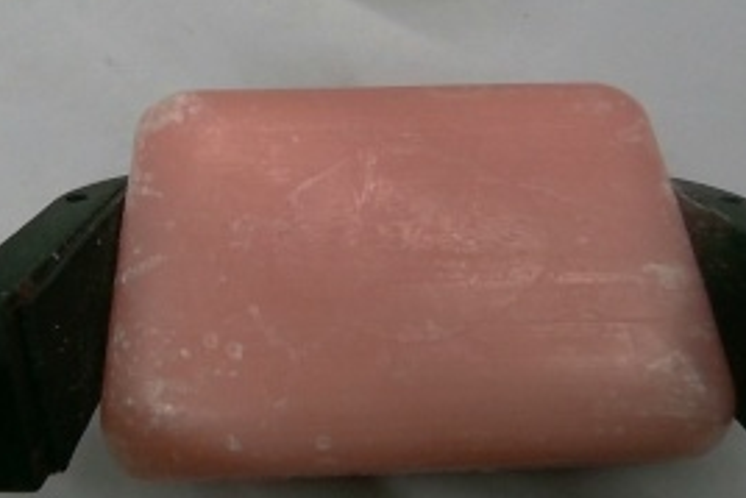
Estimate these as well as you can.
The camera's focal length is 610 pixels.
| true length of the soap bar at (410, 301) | 7.0 cm. |
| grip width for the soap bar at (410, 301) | 4.8 cm. |
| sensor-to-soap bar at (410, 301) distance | 7.0 cm. |
